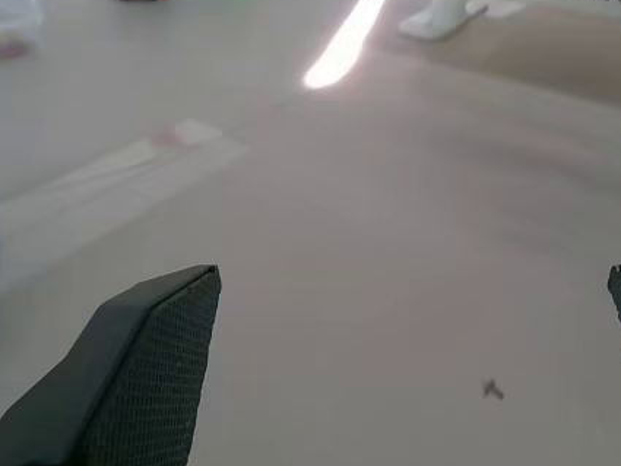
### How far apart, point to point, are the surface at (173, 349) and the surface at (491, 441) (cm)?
Around 13.0 centimetres.

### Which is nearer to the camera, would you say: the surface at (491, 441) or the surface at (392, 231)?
The surface at (491, 441).

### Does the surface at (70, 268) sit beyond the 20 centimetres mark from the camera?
Yes.

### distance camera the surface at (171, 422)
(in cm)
Around 8.0 centimetres.

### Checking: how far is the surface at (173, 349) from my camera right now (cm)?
Around 8.2 centimetres.

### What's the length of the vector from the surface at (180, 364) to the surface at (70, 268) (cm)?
Around 18.6 centimetres.

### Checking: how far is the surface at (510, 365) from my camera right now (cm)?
Around 20.0 centimetres.

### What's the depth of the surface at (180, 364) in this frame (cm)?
Around 8.5 centimetres.

